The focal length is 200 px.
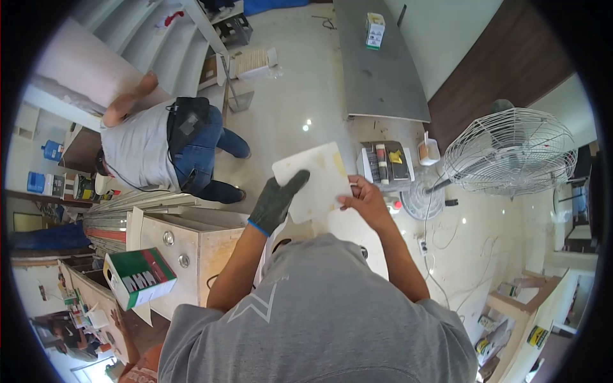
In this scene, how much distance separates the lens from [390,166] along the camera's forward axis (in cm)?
107.1

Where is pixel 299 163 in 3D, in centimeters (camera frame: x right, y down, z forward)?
(-1.1, -7.2, 37.3)

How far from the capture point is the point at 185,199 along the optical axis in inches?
59.59

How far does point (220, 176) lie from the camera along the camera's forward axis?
1464 mm

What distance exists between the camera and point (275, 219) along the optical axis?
0.358 m

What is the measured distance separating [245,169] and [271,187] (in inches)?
46.13

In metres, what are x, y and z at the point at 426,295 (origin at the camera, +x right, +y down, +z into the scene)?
(0.270, 0.212, 0.341)

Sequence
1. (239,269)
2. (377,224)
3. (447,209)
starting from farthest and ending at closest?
(447,209) → (377,224) → (239,269)

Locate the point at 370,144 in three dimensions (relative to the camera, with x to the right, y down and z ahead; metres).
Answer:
(0.396, -0.349, 1.130)

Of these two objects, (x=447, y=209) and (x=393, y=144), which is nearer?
(x=393, y=144)

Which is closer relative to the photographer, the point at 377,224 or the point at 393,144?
the point at 377,224

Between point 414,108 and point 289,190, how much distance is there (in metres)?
0.946

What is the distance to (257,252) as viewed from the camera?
36.4 centimetres

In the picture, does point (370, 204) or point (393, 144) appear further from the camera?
point (393, 144)

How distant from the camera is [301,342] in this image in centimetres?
16.0

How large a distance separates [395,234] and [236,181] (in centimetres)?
131.1

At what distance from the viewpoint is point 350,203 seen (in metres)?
0.387

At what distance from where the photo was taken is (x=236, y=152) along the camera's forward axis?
134.1 cm

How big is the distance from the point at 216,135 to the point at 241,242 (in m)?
0.522

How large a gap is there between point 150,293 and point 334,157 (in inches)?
25.24

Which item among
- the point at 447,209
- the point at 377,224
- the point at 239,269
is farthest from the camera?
the point at 447,209

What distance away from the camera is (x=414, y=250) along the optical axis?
4.154 ft

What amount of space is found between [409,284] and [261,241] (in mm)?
319
